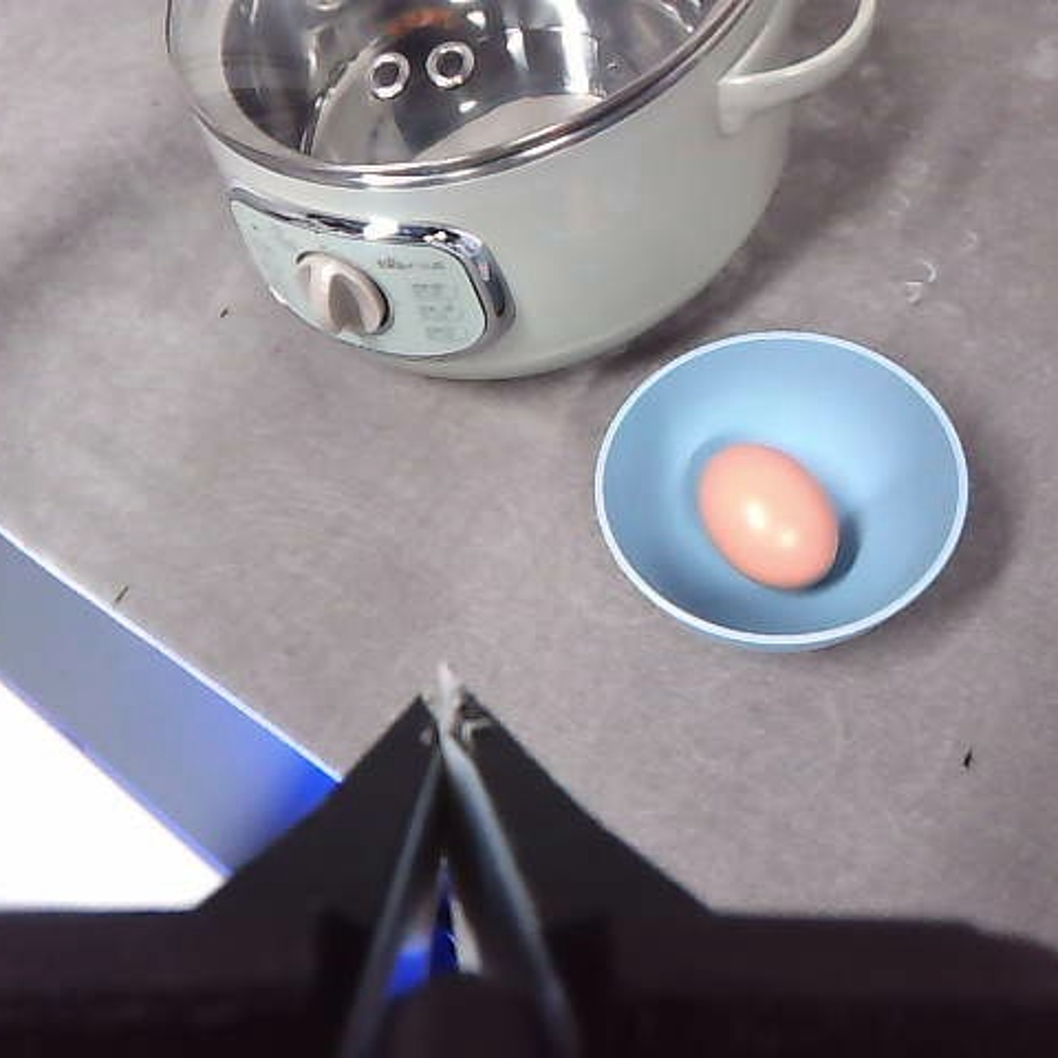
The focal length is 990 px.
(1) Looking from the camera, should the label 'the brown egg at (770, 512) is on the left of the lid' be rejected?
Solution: yes
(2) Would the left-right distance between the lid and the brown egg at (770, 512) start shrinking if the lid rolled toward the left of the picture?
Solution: no
